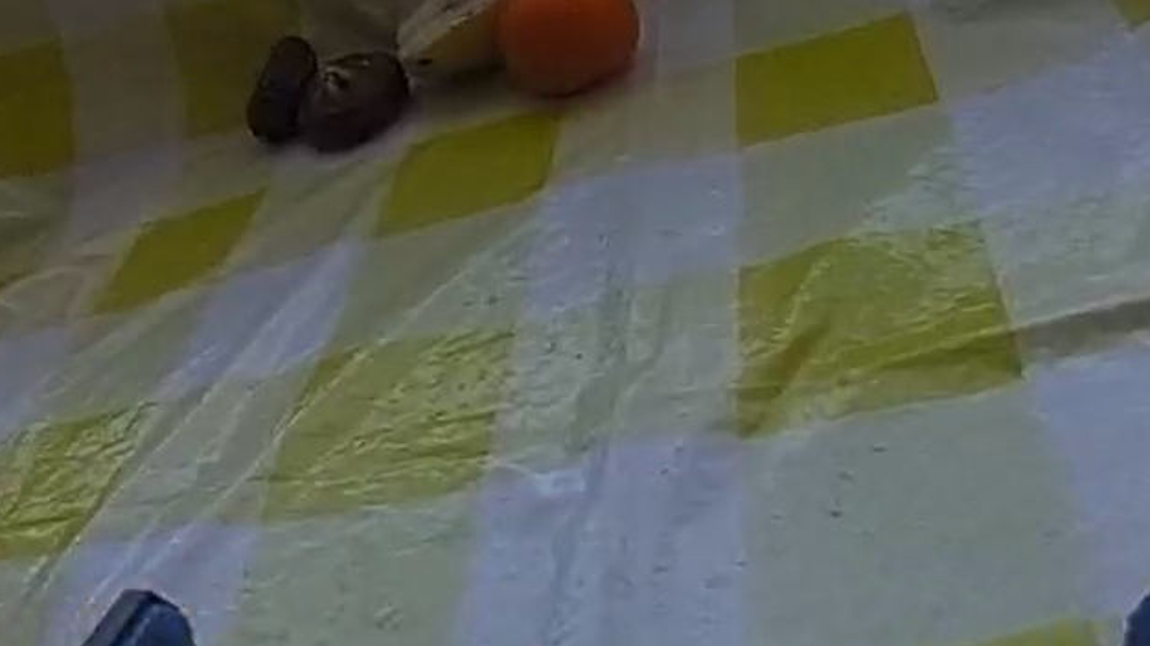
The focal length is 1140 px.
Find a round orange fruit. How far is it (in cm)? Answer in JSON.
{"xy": [569, 26], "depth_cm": 35.1}
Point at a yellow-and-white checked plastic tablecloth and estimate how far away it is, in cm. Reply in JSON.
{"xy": [854, 363], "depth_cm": 22.8}
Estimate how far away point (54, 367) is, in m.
0.336
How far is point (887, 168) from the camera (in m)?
0.279
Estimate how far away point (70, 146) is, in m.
0.441
